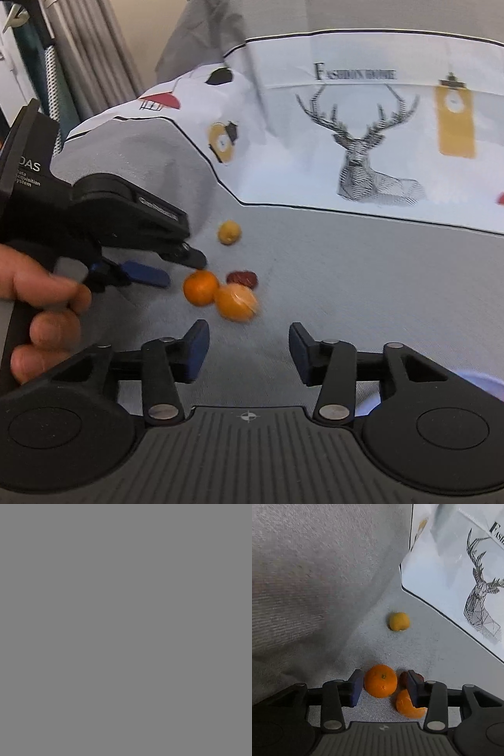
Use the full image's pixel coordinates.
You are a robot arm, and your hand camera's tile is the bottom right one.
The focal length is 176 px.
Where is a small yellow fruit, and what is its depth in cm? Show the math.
Location: (399, 621)
Opposite edges: (389, 622), (409, 621)
Size in pixels = sqrt((409 - 389)^2 + (622 - 621)^2) = 20 px
Actual size ≈ 2.9 cm
Depth = focal length * actual size / size in pixels = 176 * 2.9 / 20 = 25.5 cm
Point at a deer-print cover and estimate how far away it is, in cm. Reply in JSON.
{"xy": [473, 567], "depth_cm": 33.4}
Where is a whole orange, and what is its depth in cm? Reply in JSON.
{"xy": [381, 680], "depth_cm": 18.9}
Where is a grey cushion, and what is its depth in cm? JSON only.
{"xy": [284, 567], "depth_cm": 6.9}
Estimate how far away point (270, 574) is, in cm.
6.2
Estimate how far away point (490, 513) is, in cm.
25.5
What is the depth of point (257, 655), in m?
0.06
